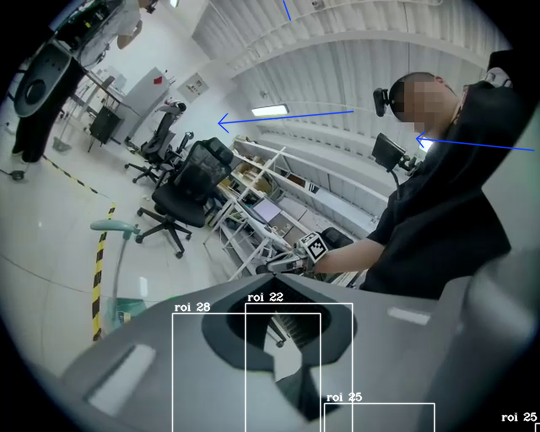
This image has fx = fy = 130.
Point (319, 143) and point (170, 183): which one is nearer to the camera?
Point (170, 183)
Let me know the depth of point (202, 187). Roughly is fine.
Approximately 1.3 meters
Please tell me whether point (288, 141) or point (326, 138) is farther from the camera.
Point (288, 141)
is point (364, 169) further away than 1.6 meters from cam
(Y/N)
Y
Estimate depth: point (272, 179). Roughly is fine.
Approximately 2.7 meters
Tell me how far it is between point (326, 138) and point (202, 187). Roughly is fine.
Approximately 2.8 meters
